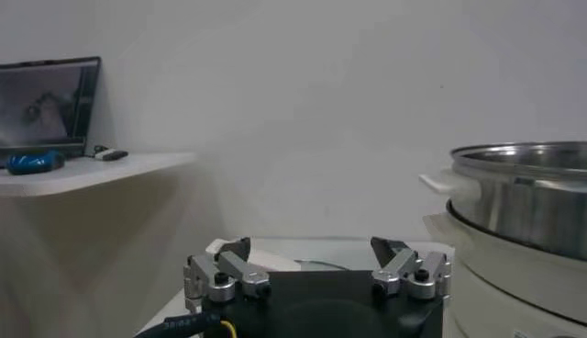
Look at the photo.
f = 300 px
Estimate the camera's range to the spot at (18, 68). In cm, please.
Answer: 73.0
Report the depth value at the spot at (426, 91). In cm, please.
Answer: 60.2
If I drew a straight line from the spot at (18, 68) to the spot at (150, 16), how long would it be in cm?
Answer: 36.8
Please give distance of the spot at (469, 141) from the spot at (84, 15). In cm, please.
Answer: 90.4
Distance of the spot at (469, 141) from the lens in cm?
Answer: 60.3
